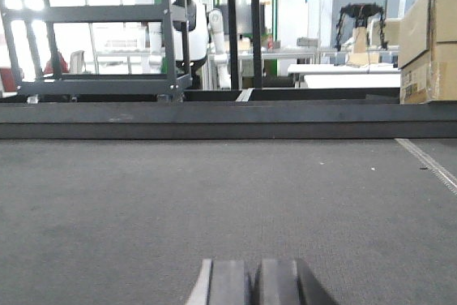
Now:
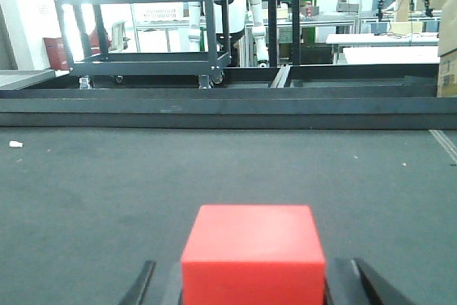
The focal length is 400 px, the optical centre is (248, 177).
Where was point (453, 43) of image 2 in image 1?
[414, 51]
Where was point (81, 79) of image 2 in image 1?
[29, 98]
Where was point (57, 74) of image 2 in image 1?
[4, 95]
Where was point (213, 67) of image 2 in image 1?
[172, 86]
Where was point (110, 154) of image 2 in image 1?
[46, 164]
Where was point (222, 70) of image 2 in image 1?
[182, 92]
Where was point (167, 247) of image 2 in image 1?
[99, 258]
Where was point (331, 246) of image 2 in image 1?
[297, 251]
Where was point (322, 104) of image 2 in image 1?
[285, 112]
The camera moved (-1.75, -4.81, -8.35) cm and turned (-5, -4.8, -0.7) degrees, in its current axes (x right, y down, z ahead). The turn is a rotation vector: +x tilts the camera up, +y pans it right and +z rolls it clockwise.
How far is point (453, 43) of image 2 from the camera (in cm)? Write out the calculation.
Same point in image 1: (414, 51)
Lens distortion: small
With the camera's turn undone = (414, 51) rotated by (5, 4.8, 0.7) degrees = (463, 8)
Parallax in y = 8 - 43 = -35 px
Pixels from centre = 8 - 177 = -169 px
Depth = (focal length · move down - pixels from centre · move ahead) / parallax = (400 · (-4.81) - (-169) · (-8.35)) / (-35) = (-1924 - 1411.15) / (-35) = -3335.15 / (-35) = 95.3 cm
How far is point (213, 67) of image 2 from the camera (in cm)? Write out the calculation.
Same point in image 1: (172, 86)
Lens distortion: small
With the camera's turn undone = (172, 86) rotated by (5, 4.8, 0.7) degrees = (206, 49)
Parallax in y = 49 - 67 = -18 px
Pixels from centre = 49 - 177 = -128 px
Depth = (focal length · move down - pixels from centre · move ahead) / parallax = (400 · (-4.81) - (-128) · (-8.35)) / (-18) = (-1924 - 1068.8) / (-18) = -2992.8 / (-18) = 166.3 cm
